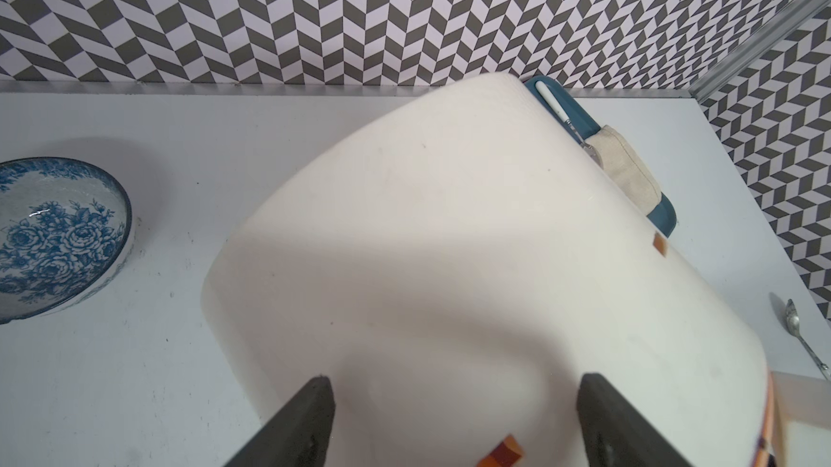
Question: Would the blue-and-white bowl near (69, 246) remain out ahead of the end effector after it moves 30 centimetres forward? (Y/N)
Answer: N

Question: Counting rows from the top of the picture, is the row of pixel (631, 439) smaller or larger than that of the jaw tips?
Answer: larger

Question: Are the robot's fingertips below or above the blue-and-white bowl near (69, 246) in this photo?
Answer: below

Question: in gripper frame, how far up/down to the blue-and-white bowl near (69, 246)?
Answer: 6.5 centimetres down

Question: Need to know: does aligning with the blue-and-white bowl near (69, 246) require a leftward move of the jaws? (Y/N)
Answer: Y

